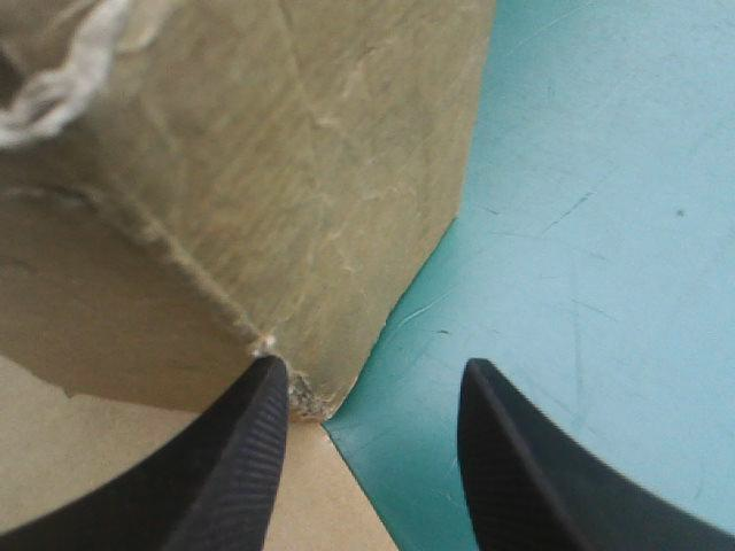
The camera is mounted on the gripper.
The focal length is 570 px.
> How much distance lies between the teal-green cover at (597, 207) and pixel (625, 96), point to point? In cm, please. No need to be exact.
approx. 5 centimetres
> which one is more distant pixel (503, 59) or pixel (432, 429)
pixel (503, 59)
> Given 10 centimetres, is the teal-green cover at (597, 207) nearer the camera than that?
nope
> Report the depth value at pixel (323, 327). In cm, please. No need to be exact.
approx. 15 centimetres
> Measure how far pixel (624, 38) and pixel (628, 239) are from each other. In cm, please. No need to be exact.
approx. 9 centimetres
> What is the depth value of pixel (562, 289)? In cm, please. No need to be exact.
approx. 22 centimetres
> what is distance of pixel (624, 38) to the camera
In cm, please. No need to be exact.
approx. 25 centimetres
> distance camera pixel (628, 239)
In cm, please. No need to be exact.
approx. 23 centimetres
